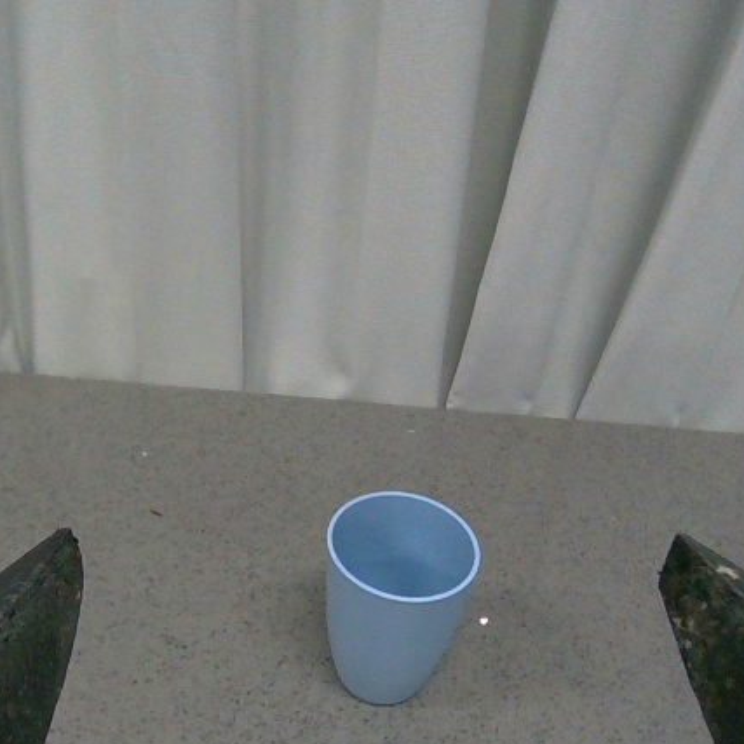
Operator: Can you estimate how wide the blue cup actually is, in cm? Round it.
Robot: approximately 7 cm
